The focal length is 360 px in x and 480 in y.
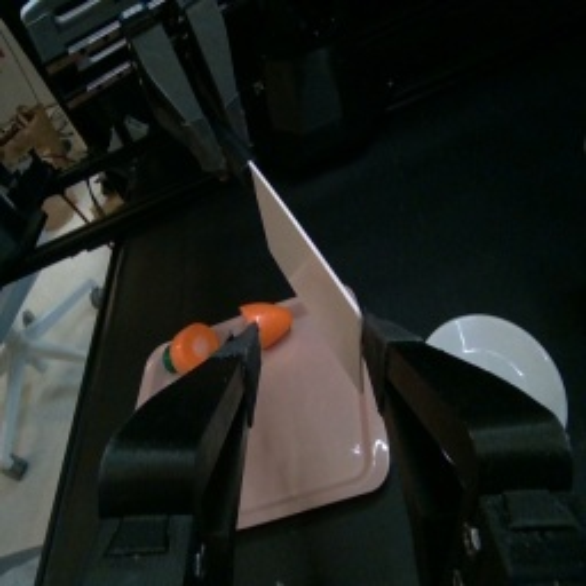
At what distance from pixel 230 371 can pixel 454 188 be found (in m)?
0.361

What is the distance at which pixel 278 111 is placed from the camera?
461 millimetres

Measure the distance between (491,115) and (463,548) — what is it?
470mm

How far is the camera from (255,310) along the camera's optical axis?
1.104ft

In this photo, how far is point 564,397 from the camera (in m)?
0.246

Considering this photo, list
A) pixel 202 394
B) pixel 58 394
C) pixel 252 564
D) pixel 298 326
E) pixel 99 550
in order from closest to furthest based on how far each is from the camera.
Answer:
pixel 99 550 < pixel 202 394 < pixel 252 564 < pixel 298 326 < pixel 58 394

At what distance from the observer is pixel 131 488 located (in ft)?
0.231

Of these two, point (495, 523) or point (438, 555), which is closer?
point (495, 523)

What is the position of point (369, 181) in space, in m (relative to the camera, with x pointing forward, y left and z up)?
(0.439, -0.091, 0.100)

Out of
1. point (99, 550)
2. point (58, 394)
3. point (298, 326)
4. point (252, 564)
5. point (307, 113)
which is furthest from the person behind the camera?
point (58, 394)

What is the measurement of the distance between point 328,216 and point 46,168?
1.354ft

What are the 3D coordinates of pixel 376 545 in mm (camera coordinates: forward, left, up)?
(234, -54, -125)

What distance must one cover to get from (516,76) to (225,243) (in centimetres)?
41.9

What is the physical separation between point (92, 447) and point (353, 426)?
9.82 inches

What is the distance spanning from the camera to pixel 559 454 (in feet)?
0.233

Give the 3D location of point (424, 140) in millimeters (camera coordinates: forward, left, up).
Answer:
(453, -164, 143)

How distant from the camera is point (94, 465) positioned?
330mm

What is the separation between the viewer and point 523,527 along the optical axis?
67 millimetres

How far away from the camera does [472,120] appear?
450mm

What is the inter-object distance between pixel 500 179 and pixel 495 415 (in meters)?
0.368

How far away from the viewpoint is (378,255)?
1.210ft

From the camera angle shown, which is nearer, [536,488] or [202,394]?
[536,488]

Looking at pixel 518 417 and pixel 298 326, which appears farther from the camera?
pixel 298 326
